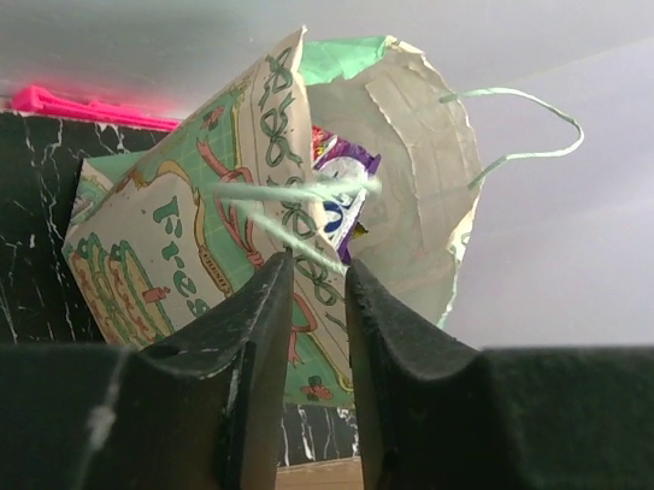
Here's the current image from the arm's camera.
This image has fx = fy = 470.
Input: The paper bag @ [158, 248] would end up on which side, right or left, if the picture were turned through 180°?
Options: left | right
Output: right
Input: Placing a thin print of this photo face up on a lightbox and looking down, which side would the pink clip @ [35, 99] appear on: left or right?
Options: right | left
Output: left
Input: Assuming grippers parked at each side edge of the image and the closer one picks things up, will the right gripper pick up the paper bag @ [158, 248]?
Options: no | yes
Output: no
